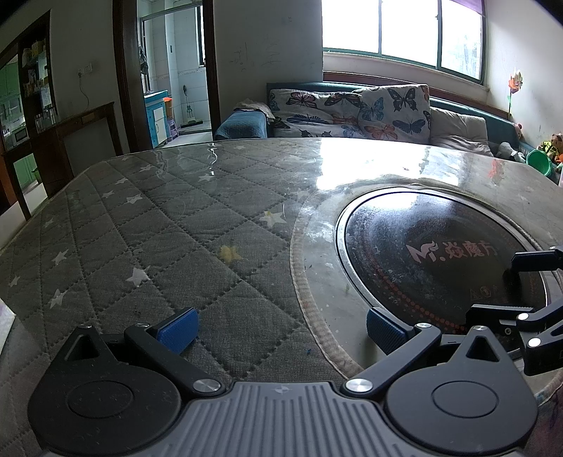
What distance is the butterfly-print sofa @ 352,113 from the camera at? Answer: The depth is 1495 millimeters.
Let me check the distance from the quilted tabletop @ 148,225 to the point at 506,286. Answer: Around 363 millimeters.
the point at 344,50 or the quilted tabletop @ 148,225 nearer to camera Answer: Going with the quilted tabletop @ 148,225.
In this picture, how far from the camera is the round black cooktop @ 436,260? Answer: Depth: 206 millimeters.
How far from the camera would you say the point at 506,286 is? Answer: Close to 175 millimeters.
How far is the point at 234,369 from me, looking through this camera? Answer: It's roughly 136 millimeters from the lens.
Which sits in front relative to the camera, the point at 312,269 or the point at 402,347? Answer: The point at 402,347 is in front.
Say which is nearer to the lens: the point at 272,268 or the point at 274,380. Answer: Looks like the point at 274,380.
